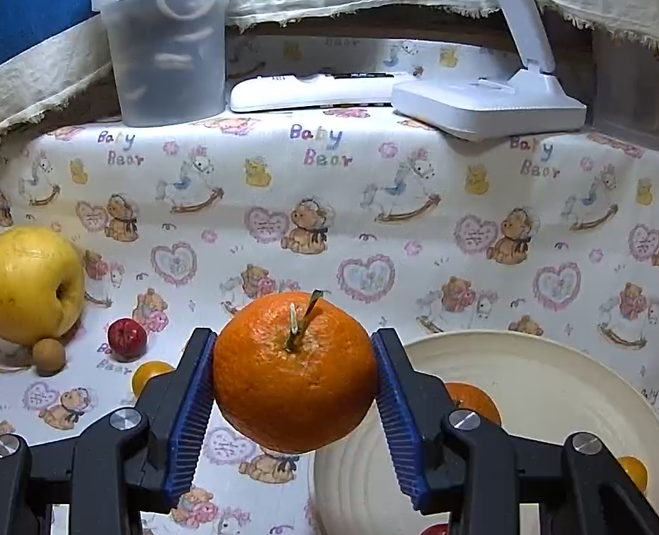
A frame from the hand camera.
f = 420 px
### From where this photo was taken, how far away is the spot at (479, 109)?
20.6 cm

### Estimate the camera's range to the plate at pixel (536, 371).
24.0 cm

### What depth does the camera see the spot at (485, 235) at?
25.3 cm

### What distance separates the spot at (313, 319) from the camera?
10.6 cm

### Given 8 cm, is the spot at (284, 508) nearer the camera than that?
no

### Can you measure the spot at (554, 158) to the plate at pixel (536, 371)?
13.2 cm

